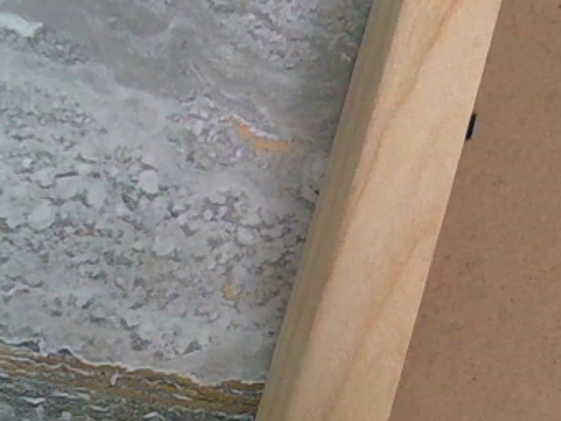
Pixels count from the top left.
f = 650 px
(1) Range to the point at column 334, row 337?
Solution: Somewhere near 0.09 m.
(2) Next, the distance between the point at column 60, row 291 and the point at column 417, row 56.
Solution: I get 0.06 m.
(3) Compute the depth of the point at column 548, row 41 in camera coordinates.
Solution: Somewhere near 0.11 m.
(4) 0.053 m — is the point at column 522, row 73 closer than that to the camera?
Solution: No.
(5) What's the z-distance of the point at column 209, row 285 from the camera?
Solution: Looks like 0.10 m.
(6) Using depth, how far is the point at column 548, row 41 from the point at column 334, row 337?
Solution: About 0.06 m.
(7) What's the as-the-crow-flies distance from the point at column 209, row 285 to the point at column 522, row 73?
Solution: 0.06 m or so.
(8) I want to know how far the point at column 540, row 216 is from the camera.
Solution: The point at column 540, row 216 sits about 0.11 m away.
